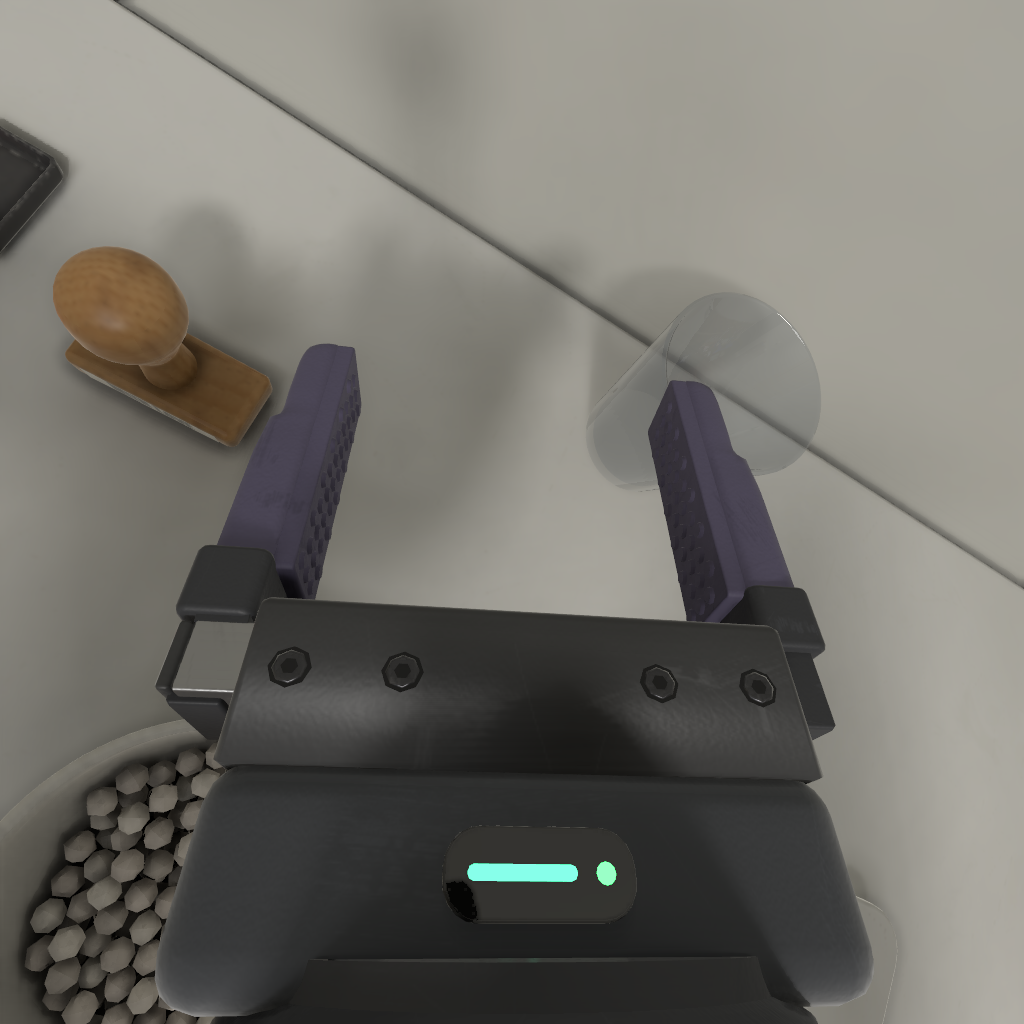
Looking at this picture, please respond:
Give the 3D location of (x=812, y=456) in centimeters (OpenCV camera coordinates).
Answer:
(16.6, -3.1, 30.5)

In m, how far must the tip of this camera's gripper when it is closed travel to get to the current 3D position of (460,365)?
0.134

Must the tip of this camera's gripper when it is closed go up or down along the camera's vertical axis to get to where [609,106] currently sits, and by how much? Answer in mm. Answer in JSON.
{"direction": "up", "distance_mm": 108}

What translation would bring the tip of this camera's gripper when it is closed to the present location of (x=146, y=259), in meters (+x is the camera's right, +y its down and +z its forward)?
(-0.103, -0.043, 0.028)

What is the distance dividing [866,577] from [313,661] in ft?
1.066

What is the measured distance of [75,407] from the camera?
0.677ft

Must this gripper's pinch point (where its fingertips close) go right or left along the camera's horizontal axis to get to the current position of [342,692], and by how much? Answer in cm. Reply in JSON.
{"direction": "left", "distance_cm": 2.0}

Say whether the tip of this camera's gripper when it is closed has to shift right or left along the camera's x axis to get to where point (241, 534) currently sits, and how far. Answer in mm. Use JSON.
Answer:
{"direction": "left", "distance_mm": 42}

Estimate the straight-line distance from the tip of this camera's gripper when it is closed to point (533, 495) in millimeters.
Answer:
129

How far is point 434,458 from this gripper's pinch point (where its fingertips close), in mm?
121

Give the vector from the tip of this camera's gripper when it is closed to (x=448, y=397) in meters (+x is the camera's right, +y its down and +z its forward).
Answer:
(-0.029, -0.024, 0.122)

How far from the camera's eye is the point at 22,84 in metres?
0.216

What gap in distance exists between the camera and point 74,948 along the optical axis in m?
0.158

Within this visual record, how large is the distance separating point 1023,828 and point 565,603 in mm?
304

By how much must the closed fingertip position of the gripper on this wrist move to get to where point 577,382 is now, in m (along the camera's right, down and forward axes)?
(0.032, -0.035, 0.142)

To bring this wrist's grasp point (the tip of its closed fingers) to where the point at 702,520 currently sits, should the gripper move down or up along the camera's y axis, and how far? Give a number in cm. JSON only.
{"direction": "down", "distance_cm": 2.9}

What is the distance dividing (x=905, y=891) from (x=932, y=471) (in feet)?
0.708

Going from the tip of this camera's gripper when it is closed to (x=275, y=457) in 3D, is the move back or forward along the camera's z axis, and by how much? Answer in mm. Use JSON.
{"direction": "back", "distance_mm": 32}

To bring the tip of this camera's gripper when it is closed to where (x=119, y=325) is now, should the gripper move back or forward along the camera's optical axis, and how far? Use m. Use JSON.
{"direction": "forward", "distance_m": 0.022}

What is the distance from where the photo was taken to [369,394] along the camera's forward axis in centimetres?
23.9
